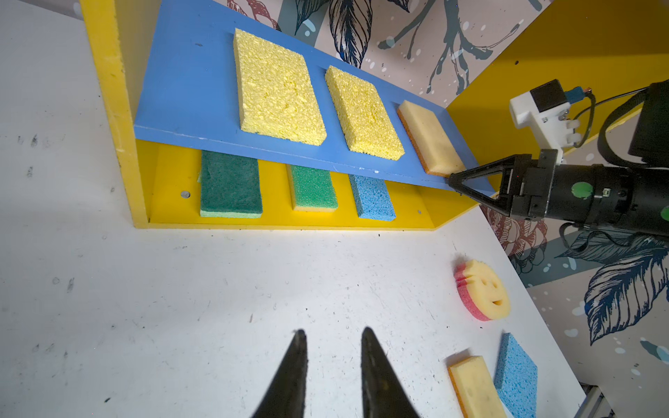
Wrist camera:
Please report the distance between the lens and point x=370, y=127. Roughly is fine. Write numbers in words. eleven inches
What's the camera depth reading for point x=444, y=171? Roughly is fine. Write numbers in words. thirteen inches
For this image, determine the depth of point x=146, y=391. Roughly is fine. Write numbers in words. eight inches
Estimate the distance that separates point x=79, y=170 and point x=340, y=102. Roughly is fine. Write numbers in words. eleven inches
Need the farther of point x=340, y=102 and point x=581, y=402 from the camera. point x=581, y=402
